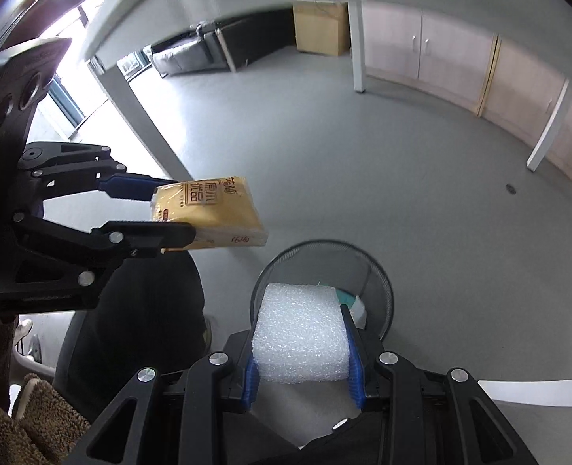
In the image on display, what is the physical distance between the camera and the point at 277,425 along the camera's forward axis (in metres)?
0.525

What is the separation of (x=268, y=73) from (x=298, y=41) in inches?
19.19

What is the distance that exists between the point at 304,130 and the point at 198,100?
104.9 cm

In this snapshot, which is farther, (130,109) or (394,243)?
(394,243)

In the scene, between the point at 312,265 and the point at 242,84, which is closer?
the point at 312,265

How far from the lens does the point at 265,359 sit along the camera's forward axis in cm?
8.1

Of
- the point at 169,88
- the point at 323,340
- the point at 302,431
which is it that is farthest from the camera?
the point at 169,88

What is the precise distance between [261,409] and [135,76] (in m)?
5.451

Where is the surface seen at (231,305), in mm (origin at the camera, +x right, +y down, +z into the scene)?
(-174, 226, 736)

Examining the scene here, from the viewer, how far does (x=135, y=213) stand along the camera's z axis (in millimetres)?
1085

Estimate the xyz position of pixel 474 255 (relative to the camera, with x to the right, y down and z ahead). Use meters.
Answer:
(0.622, 0.064, 0.634)

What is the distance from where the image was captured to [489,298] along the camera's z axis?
0.554 m

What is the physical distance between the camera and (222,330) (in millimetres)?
700

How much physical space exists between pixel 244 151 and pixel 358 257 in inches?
30.40

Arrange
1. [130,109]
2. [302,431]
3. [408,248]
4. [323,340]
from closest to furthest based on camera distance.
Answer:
1. [323,340]
2. [130,109]
3. [302,431]
4. [408,248]

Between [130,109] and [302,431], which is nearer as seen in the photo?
[130,109]

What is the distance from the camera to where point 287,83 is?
4.596 ft

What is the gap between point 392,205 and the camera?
791 millimetres

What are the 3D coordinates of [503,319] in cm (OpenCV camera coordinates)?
(68.2, 25.8, 50.5)

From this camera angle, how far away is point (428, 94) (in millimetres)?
1113

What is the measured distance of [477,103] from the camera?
0.944m

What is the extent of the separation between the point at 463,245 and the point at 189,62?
106.55 inches

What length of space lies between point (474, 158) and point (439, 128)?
0.233 metres
